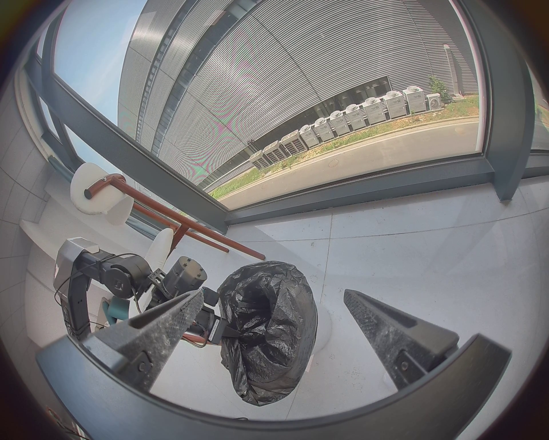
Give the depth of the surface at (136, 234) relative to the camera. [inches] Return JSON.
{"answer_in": 88.1}
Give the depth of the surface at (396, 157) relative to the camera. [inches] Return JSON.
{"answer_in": 15.2}
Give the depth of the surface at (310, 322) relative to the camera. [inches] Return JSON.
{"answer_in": 9.0}
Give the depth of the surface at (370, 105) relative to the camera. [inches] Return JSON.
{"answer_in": 11.5}
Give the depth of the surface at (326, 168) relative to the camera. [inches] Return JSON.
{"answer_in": 21.1}
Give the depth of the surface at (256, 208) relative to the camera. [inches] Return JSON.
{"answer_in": 33.5}
